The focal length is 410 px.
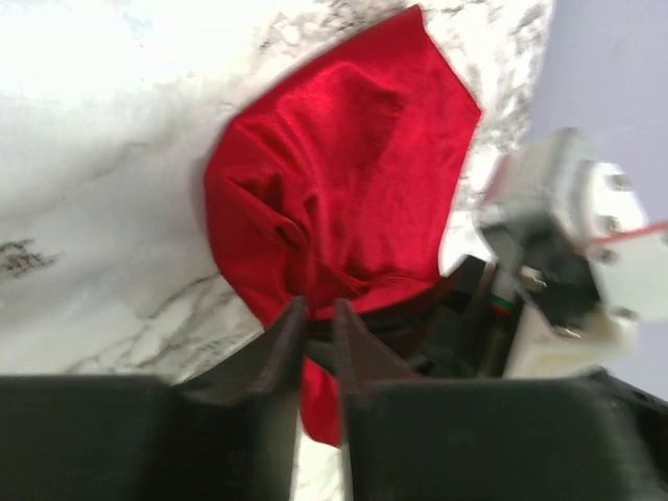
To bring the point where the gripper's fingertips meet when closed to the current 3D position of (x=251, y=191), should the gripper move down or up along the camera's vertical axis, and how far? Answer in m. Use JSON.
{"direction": "up", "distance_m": 0.046}

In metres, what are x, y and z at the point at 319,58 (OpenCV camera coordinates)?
(-0.008, -0.096, 0.199)

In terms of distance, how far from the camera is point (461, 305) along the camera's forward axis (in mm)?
159

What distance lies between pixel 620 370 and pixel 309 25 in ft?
2.06

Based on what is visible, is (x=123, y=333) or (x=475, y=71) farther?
(x=475, y=71)

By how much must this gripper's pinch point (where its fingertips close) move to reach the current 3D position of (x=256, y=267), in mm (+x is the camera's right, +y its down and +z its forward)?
(-30, -13, 34)

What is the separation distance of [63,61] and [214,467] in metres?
0.13

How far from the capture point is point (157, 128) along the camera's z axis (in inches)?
5.81

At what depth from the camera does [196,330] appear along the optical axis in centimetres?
19.0

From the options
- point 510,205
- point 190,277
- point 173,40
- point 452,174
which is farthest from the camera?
point 452,174

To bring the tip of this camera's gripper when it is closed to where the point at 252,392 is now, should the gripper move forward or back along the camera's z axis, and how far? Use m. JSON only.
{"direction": "back", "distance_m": 0.083}

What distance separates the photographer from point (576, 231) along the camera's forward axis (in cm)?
9.8

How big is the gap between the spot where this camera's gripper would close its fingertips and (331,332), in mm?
75

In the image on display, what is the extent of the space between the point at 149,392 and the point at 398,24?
9.59 inches

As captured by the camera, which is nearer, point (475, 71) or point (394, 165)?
point (394, 165)

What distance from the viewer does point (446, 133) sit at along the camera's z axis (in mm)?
338

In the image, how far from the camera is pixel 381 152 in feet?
0.81

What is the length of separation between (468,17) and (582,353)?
29.1 centimetres

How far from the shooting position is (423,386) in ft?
0.11

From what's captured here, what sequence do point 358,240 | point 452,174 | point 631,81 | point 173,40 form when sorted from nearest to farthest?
point 173,40 → point 358,240 → point 452,174 → point 631,81

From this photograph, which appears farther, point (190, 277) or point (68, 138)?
point (190, 277)

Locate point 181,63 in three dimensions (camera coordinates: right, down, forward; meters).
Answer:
(-0.057, -0.070, 0.147)

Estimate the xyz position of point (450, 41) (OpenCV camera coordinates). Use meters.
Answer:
(0.085, -0.160, 0.303)

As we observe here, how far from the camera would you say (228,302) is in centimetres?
20.1

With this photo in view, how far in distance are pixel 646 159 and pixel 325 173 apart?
1.518 feet

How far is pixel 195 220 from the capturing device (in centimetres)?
17.2
